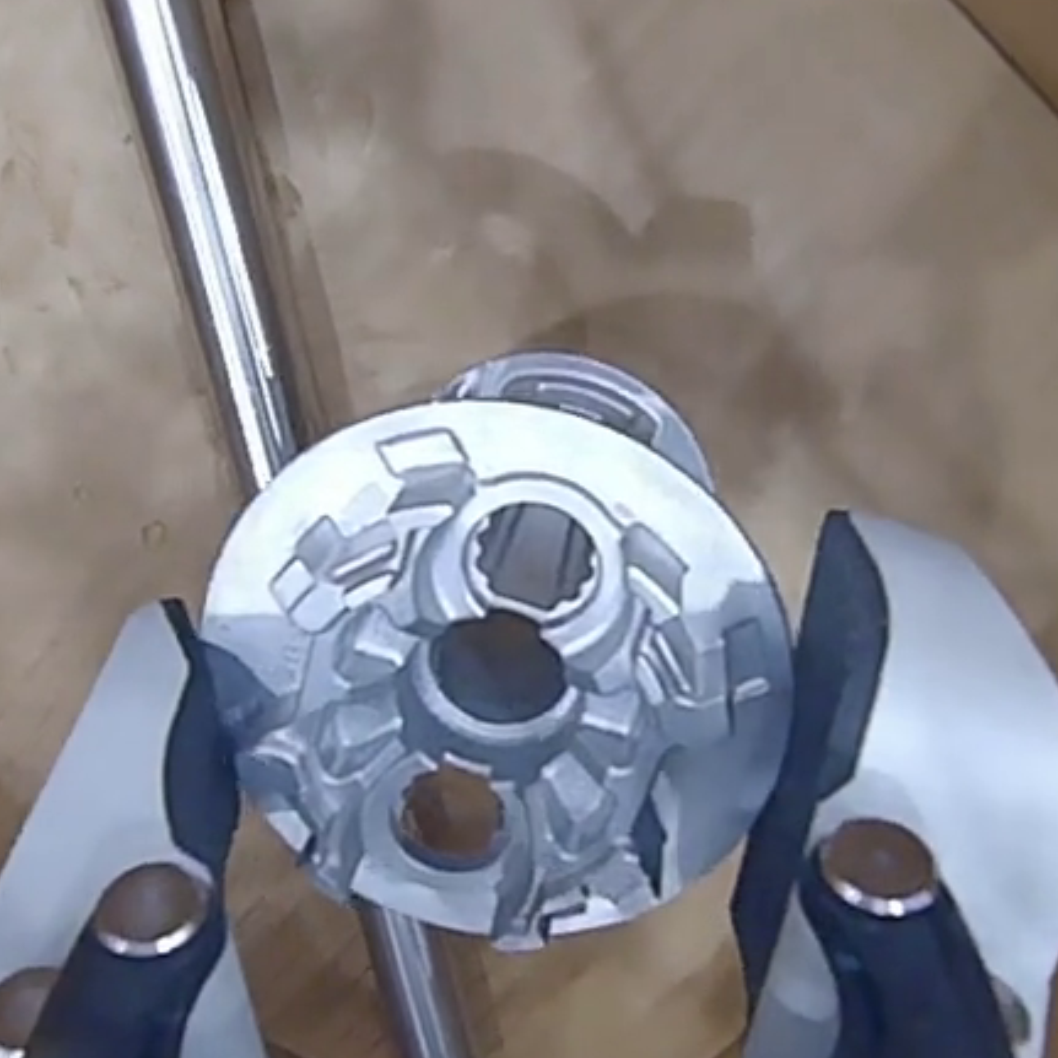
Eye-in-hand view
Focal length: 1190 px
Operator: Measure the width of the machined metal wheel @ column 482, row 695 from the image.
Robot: 49 millimetres
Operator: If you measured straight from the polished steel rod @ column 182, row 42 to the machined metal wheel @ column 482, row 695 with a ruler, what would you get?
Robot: 99 millimetres
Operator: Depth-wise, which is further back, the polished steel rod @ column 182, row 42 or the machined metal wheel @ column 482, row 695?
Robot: The polished steel rod
